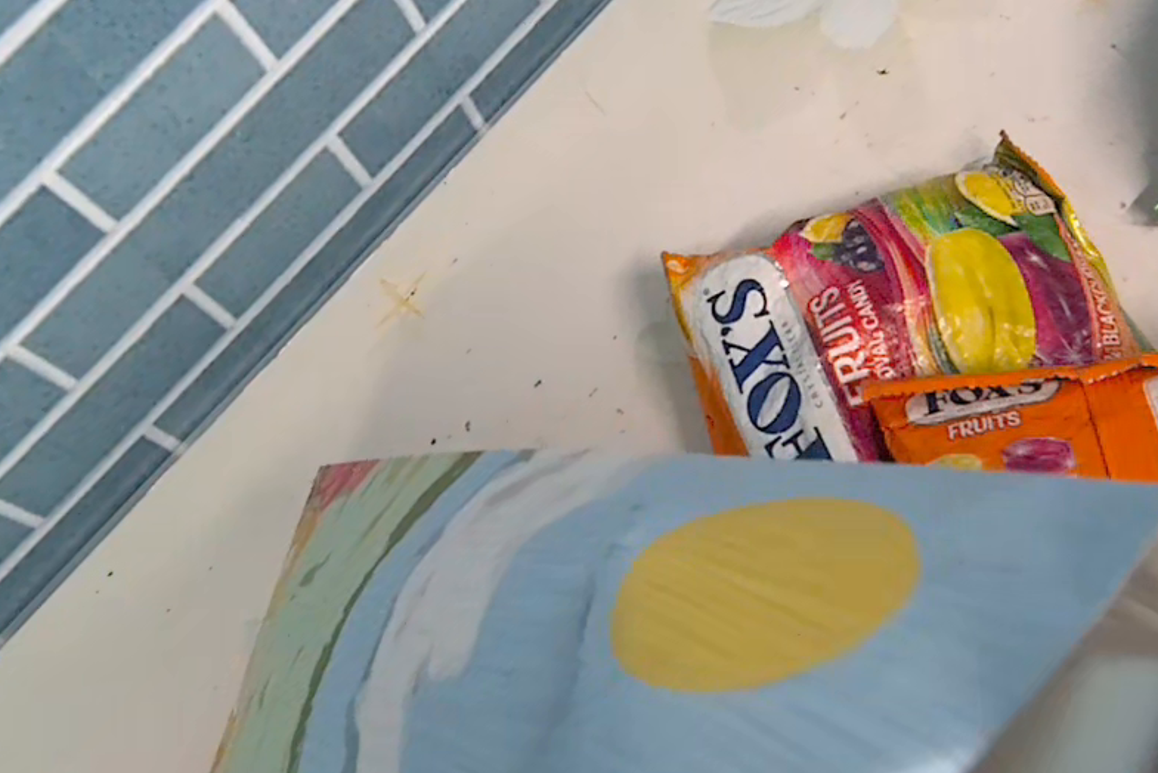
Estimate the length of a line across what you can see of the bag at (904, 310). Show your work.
Actual size ≈ 13.8 cm
Edge pixels: (695, 383), (1092, 246)
Apparent size = √((1092 − 695)² + (383 − 246)²) = 420 px
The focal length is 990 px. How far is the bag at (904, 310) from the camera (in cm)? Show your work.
Depth = focal length × actual size / apparent size = 990 × 13.8 / 420 = 32.5 cm
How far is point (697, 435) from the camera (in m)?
0.38
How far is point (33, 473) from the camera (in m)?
0.46
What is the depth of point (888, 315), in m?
0.33
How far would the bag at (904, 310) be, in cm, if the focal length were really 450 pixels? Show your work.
Depth = focal length × actual size / apparent size = 450 × 13.8 / 420 = 14.8 cm
